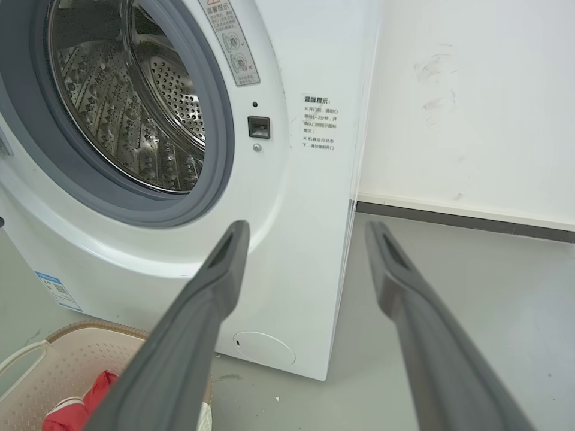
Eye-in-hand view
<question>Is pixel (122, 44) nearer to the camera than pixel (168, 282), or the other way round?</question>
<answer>Pixel (168, 282)</answer>
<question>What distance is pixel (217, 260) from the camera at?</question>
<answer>0.092 metres</answer>
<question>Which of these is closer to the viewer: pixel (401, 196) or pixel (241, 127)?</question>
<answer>Pixel (241, 127)</answer>
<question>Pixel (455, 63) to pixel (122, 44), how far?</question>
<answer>0.789 metres</answer>
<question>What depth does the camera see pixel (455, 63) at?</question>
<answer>0.695 metres</answer>
